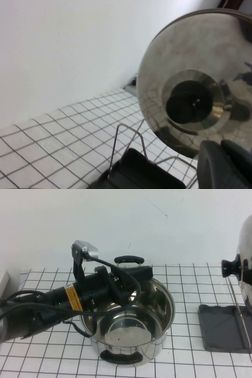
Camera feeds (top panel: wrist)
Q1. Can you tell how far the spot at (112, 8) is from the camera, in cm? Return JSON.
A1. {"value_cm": 60.1}

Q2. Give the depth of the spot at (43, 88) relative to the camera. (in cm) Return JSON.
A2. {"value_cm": 56.4}

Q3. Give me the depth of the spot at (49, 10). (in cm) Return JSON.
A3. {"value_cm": 44.5}

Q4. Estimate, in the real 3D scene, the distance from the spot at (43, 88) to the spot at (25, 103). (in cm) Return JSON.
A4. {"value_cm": 5.4}

